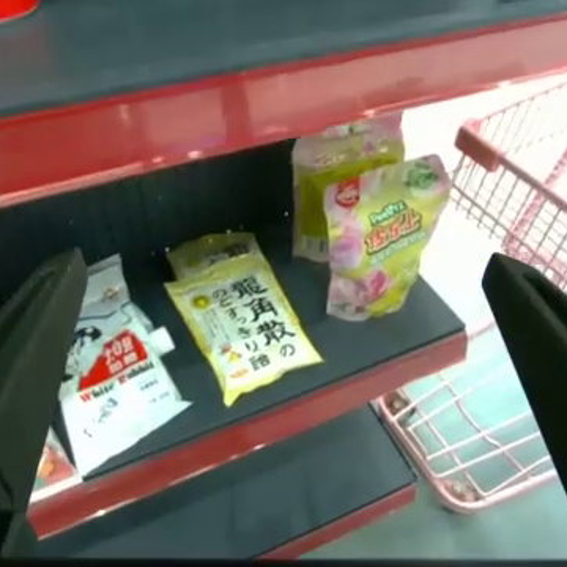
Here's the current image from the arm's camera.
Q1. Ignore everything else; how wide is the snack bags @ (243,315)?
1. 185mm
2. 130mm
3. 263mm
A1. 2

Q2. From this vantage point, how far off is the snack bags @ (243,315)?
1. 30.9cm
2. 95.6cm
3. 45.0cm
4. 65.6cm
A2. 4

